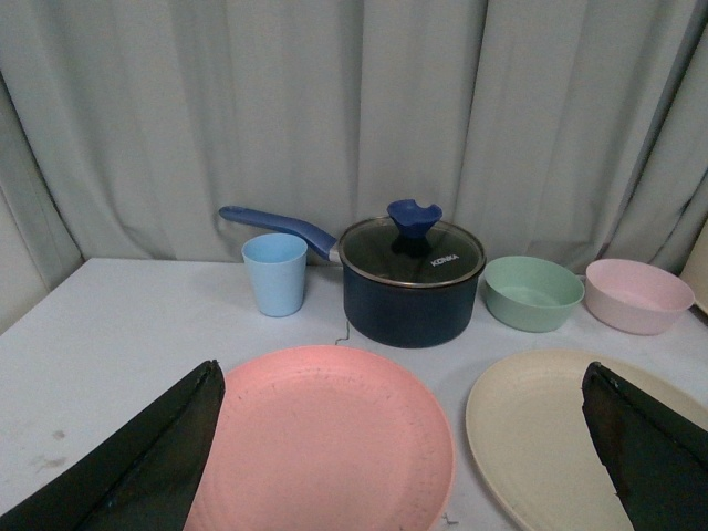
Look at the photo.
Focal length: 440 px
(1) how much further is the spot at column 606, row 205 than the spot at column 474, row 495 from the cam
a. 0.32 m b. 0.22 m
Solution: b
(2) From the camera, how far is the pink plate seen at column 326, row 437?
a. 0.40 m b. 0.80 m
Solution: a
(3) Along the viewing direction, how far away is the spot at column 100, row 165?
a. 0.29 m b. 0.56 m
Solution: b
